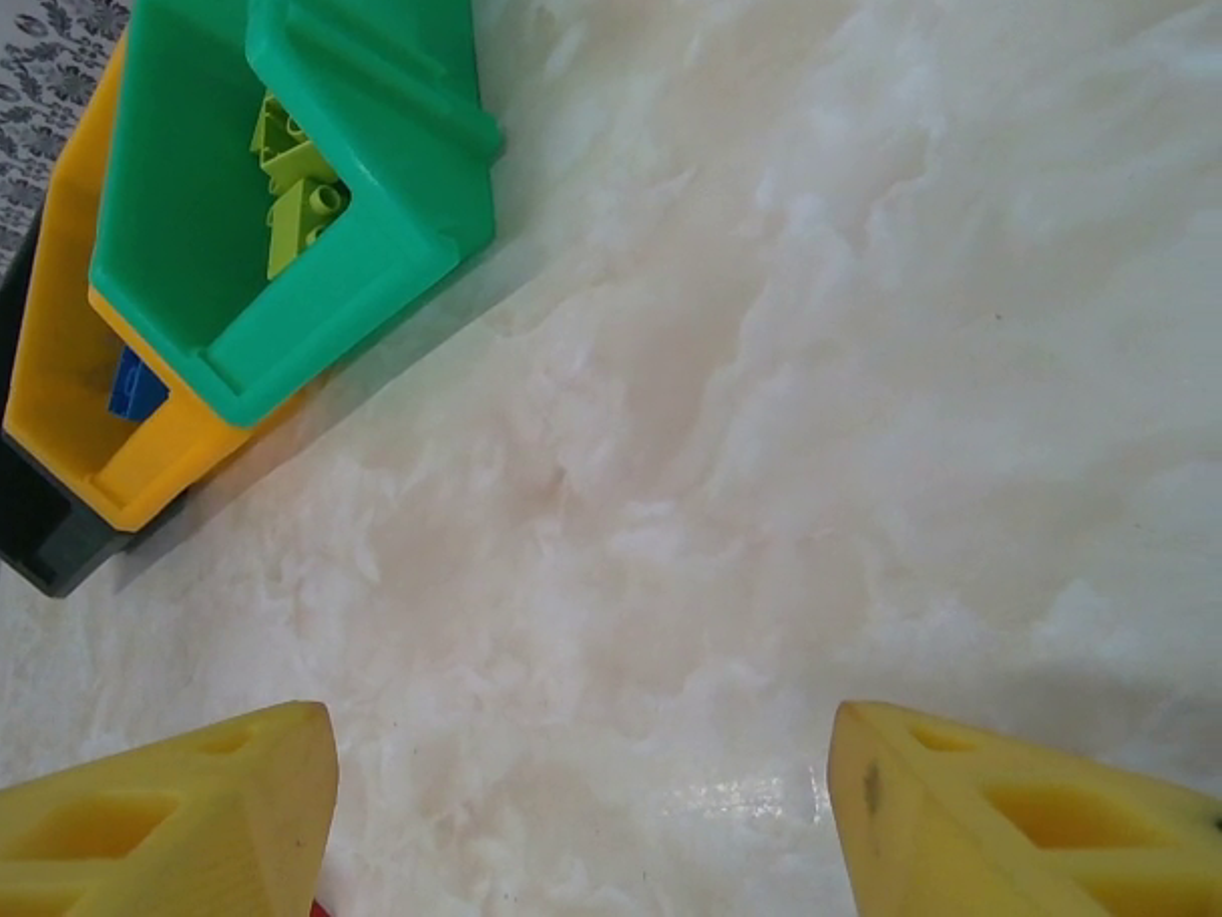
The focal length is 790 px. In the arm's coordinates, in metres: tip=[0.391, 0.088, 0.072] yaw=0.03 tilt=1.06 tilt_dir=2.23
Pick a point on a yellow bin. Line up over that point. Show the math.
Yellow bin: at (125, 465)
Where the gripper would land: (844, 730)
Offset right in the image ≈ -0.276 m
Offset up in the image ≈ 0.099 m
Image right, in the arm's axes = (cos(yaw), sin(yaw)) = (cos(0.03), sin(0.03)) = (1.000, 0.030)
Image up, in the arm's axes = (-sin(yaw), cos(yaw)) = (-0.030, 1.000)
Move = offset right × image right + offset up × image up = -0.276 × (1.000, 0.030) + 0.099 × (-0.030, 1.000) = (-0.279, 0.091) m
Goal = tip + move = (0.391, 0.088) + (-0.279, 0.091) = (0.112, 0.179) m
Length of the move = √((-0.279)² + 0.091²) = 0.293 m
Lined up already (within 0.02 m)? 0.293 ≥ 0.02, so no
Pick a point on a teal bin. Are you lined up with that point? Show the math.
Teal bin: at (362, 43)
Where the gripper would land: (844, 730)
Offset right in the image ≈ -0.086 m
Offset up in the image ≈ 0.173 m
Image right, in the arm's axes = (cos(yaw), sin(yaw)) = (cos(0.03), sin(0.03)) = (1.000, 0.030)
Image up, in the arm's axes = (-sin(yaw), cos(yaw)) = (-0.030, 1.000)
Move = offset right × image right + offset up × image up = -0.086 × (1.000, 0.030) + 0.173 × (-0.030, 1.000) = (-0.091, 0.170) m
Goal = tip + move = (0.391, 0.088) + (-0.091, 0.170) = (0.300, 0.258) m
Length of the move = √((-0.091)² + 0.170²) = 0.193 m
Lined up (within 0.02 m)? 0.193 ≥ 0.02, so no
